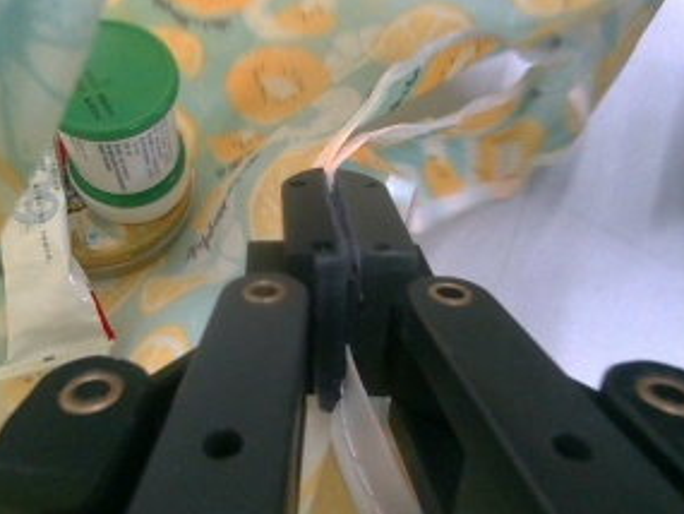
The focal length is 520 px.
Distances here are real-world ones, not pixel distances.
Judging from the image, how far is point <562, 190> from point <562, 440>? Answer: 24.1 centimeters.
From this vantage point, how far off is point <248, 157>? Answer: 22.8 centimeters.
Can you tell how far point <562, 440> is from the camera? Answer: 4.7 centimeters.
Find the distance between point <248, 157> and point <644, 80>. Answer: 23.7 centimeters.
